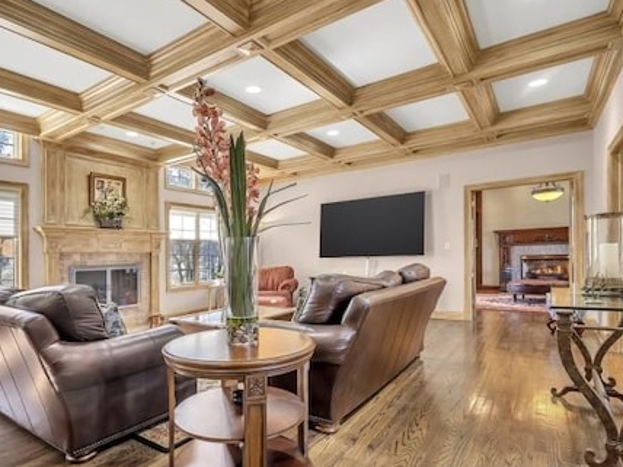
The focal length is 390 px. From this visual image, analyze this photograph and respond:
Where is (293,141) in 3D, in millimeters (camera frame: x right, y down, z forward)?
(-298, -1300, 5618)

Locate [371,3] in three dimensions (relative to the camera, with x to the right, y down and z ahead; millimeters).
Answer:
(357, -1440, 2561)

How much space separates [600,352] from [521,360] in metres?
1.14

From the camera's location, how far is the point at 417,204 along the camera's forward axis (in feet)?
21.5

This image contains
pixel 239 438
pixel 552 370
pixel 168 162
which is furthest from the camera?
pixel 168 162

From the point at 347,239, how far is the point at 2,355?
18.6 ft

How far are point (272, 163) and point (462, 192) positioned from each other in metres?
3.20

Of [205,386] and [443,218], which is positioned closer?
[205,386]

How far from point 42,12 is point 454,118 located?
476cm

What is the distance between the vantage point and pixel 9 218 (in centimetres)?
426

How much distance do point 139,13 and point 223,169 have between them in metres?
1.89

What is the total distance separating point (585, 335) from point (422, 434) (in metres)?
3.67

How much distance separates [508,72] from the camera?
12.4ft

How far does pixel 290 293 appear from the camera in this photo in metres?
6.55

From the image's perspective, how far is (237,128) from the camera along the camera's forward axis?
5094 mm

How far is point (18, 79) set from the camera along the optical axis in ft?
11.1

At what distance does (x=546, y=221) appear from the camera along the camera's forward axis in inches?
418

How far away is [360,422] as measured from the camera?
2.47 m

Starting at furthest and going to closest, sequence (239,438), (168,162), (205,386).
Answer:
(168,162)
(205,386)
(239,438)

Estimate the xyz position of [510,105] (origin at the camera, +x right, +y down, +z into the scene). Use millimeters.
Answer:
(2404, -1573, 5222)

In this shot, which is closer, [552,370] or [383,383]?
[383,383]

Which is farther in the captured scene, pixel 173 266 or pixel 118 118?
pixel 173 266

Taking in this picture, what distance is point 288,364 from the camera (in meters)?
1.55
